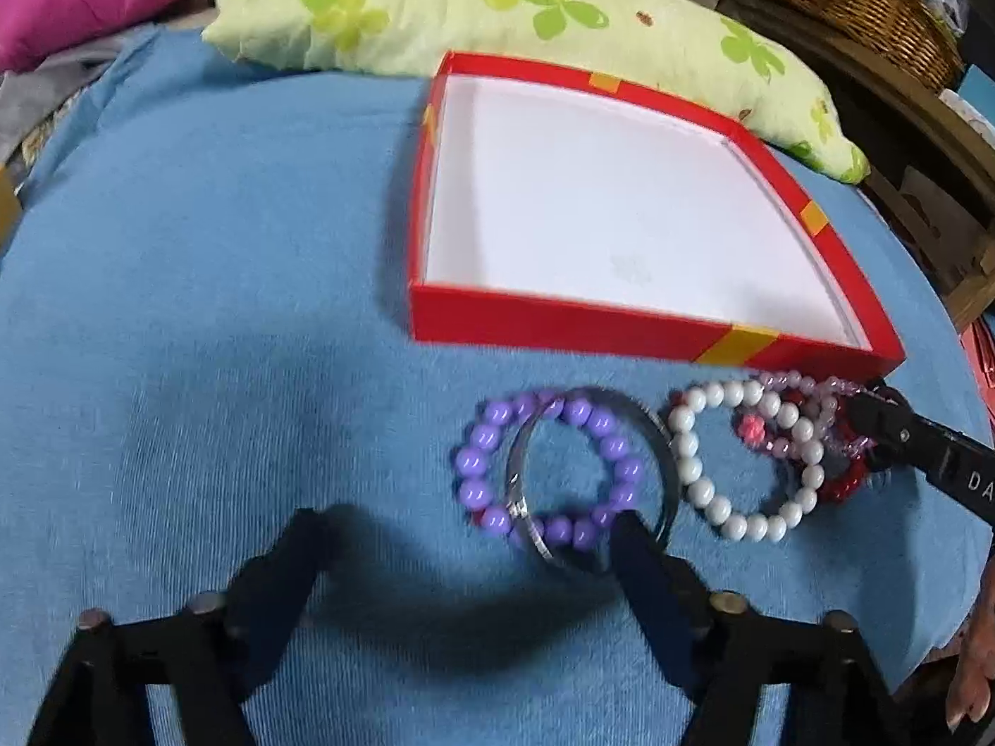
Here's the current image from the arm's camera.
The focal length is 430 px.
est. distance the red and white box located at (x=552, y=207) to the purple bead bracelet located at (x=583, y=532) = 15 centimetres
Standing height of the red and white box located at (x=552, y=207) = 3 centimetres
